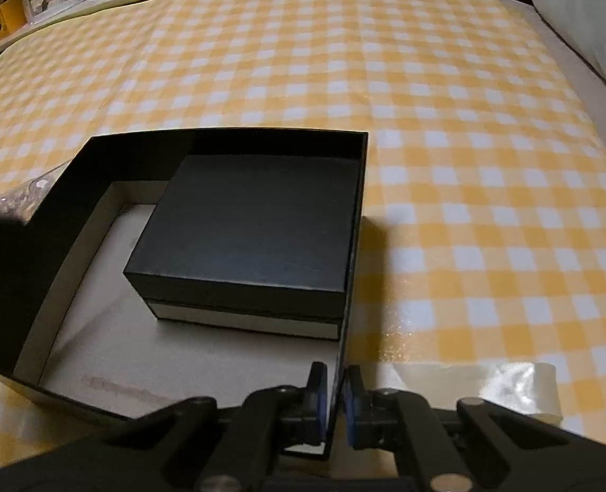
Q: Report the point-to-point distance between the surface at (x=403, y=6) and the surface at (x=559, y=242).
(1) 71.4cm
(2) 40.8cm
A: (2)
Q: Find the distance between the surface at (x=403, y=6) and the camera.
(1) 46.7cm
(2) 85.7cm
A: (1)
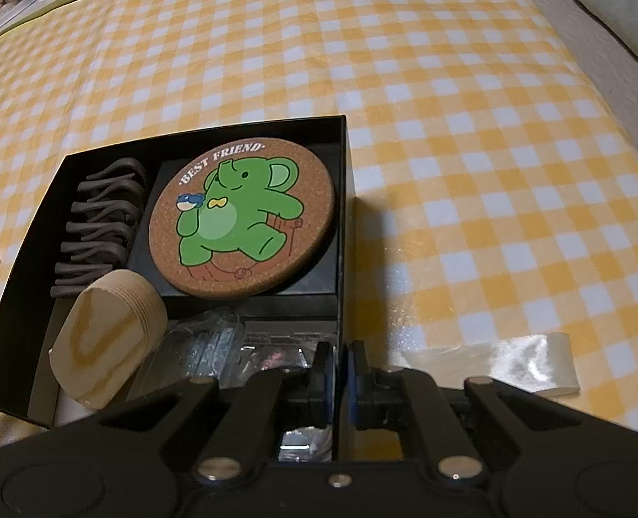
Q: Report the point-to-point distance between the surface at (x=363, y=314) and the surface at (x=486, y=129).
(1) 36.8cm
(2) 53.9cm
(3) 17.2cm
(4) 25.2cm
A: (3)
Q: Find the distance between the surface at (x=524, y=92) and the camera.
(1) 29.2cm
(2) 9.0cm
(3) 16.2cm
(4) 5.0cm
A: (1)
